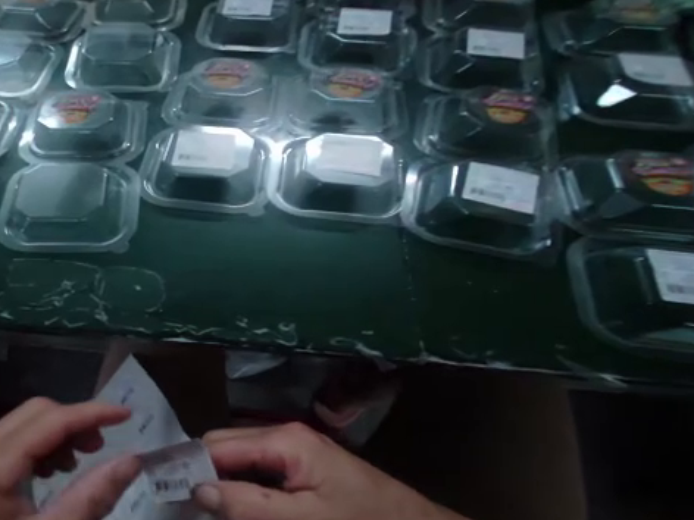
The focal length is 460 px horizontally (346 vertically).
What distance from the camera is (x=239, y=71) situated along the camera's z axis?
0.315m

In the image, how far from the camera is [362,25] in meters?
0.366

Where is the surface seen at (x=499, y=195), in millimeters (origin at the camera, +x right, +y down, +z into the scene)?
(79, -49, 312)

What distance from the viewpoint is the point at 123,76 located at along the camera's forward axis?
31.1cm

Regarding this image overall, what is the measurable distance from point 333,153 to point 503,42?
0.618 feet

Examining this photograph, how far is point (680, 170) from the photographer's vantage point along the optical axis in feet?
1.166

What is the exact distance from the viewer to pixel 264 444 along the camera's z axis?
23.1cm

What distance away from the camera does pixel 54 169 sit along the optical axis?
26.3 centimetres

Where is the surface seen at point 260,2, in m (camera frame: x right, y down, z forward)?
(-0.064, -0.272, 0.358)

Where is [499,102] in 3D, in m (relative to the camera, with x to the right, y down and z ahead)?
(0.091, -0.137, 0.354)

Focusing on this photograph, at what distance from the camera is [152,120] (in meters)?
0.306

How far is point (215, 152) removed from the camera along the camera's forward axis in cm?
27.6

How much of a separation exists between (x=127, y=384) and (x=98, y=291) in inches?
5.30

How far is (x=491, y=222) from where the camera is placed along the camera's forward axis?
0.333 m
